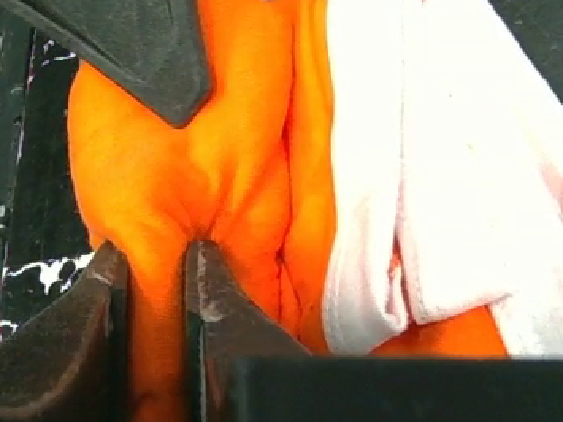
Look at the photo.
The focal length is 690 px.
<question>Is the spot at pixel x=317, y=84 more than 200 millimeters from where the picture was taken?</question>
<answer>No</answer>
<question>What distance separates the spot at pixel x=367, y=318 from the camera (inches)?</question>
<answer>It's roughly 5.0 inches from the lens.</answer>
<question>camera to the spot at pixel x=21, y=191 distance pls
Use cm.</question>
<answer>Looks like 23.0 centimeters.</answer>
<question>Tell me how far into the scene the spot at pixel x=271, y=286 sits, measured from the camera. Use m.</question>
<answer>About 0.146 meters.</answer>
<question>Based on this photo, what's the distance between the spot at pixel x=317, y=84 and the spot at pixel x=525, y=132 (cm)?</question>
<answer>I get 4.3 centimeters.</answer>
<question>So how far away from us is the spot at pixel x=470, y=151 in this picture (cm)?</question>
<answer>Maybe 13.8 centimeters.</answer>
